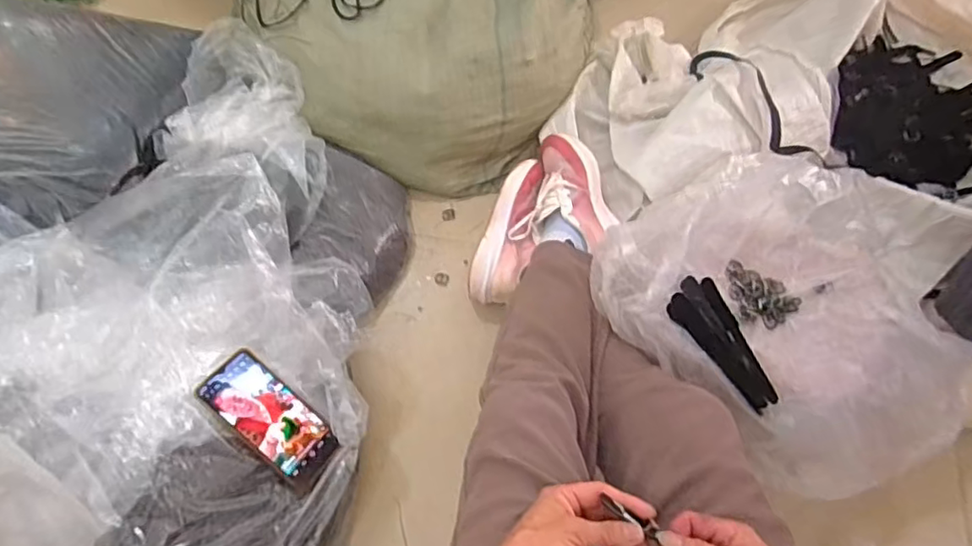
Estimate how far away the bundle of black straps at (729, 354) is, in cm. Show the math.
Endpoints: (677, 291), (778, 401)
Actual span ≈ 16.2 cm
Apparent span = sqrt((778 - 677)^2 + (401 - 291)^2) = 149 px
Focal length ≈ 590 px
Distance from the camera = focal length * actual span / apparent span = 590 * 16.2 / 149 = 64.1 cm
